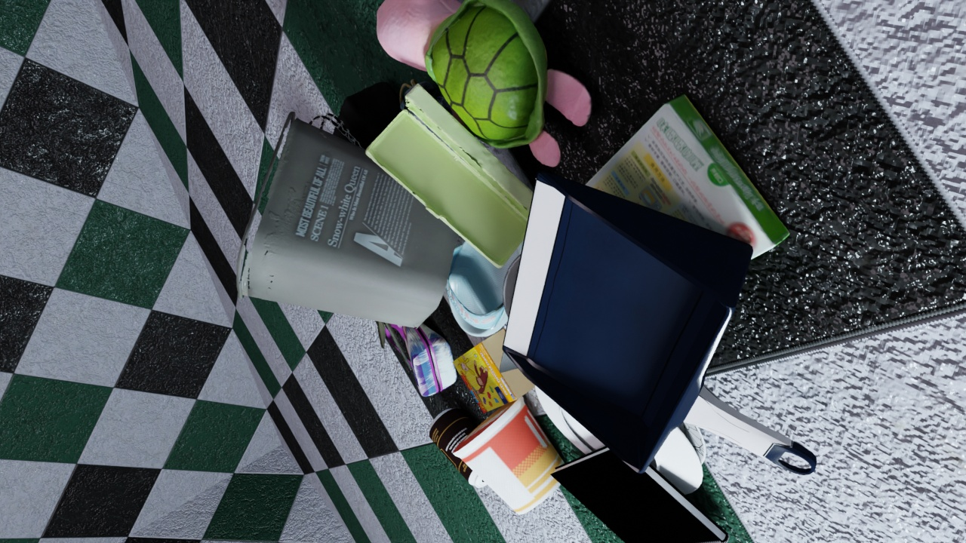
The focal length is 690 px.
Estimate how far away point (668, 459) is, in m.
0.754
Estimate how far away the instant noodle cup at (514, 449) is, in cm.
96.2
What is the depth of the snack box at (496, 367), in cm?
97.5
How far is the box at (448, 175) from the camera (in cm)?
69.3
